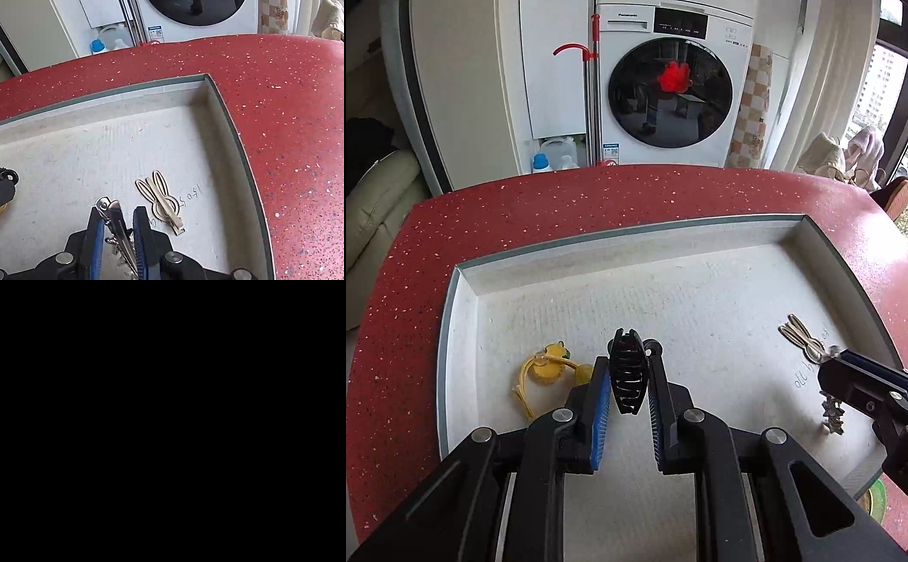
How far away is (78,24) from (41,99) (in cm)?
78.3

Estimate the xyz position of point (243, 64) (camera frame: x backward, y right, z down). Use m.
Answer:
(-0.269, 0.094, -0.094)

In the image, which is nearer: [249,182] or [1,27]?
[249,182]

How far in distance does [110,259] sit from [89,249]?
0.275ft

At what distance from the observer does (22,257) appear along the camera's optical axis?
13.9 cm

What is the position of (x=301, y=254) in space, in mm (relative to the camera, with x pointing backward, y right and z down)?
(-134, 103, 79)

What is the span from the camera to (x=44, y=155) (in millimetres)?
205

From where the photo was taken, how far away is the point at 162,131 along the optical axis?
210 mm

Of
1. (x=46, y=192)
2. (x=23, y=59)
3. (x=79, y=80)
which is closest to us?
(x=46, y=192)

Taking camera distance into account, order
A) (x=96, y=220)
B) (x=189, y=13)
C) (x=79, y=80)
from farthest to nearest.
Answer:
(x=189, y=13) → (x=79, y=80) → (x=96, y=220)

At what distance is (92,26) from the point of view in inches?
40.36

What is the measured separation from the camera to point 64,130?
8.83 inches

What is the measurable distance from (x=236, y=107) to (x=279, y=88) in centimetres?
6.7

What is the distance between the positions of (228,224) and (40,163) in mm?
184

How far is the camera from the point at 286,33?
1.045 meters

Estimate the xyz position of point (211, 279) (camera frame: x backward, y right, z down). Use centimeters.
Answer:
(-6.6, 1.6, 4.6)

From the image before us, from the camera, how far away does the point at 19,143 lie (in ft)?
0.724

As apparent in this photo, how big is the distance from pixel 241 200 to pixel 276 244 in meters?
0.044

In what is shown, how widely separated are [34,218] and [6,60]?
1003mm

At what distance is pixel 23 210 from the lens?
16.7cm

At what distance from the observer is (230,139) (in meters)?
0.170

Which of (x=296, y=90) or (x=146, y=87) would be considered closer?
(x=146, y=87)
